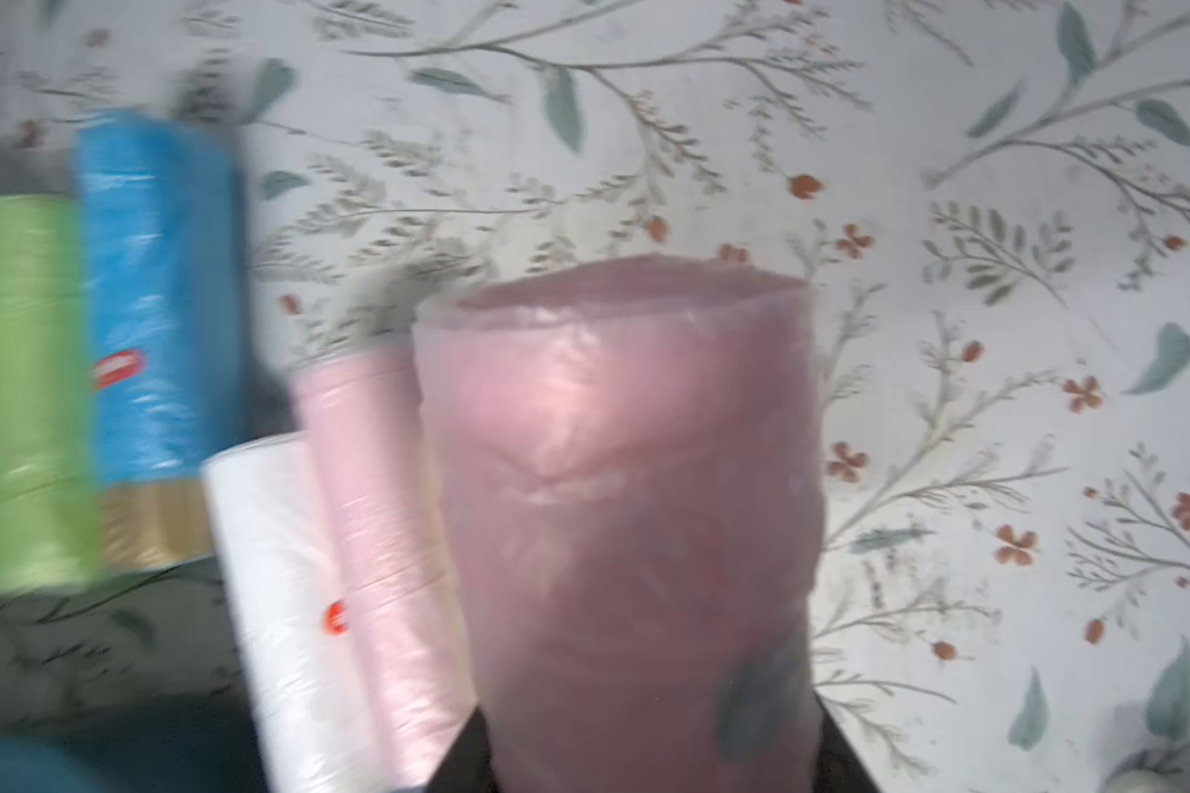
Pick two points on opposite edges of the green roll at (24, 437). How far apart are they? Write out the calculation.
True size ≈ 13.2 cm
Edges: (8, 195), (34, 588)
Size in pixels = √((34 − 8)² + (588 − 195)²) = 394 px
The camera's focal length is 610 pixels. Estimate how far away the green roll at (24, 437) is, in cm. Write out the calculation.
Depth = focal length × true size / size in pixels = 610 × 13.2 / 394 = 20.4 cm
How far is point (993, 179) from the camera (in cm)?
22.1
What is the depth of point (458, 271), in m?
0.246
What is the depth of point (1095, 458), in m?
0.211
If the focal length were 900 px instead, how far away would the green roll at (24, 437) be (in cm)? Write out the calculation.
Depth = focal length × true size / size in pixels = 900 × 13.2 / 394 = 30.2 cm
